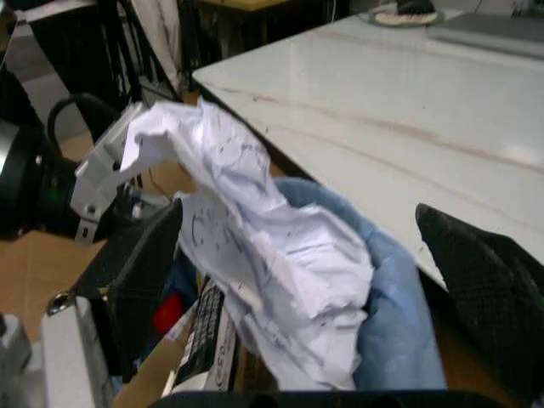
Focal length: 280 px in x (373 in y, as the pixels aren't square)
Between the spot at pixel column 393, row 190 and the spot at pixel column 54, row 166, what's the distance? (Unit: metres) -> 0.34 m.
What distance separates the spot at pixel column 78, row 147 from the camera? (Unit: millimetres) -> 2330 mm.
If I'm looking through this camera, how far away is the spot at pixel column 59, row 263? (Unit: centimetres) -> 139 cm.
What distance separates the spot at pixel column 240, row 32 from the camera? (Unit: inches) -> 83 in.
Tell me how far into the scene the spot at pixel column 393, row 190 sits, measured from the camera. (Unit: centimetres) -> 34 cm.
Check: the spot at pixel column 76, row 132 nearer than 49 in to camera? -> No.
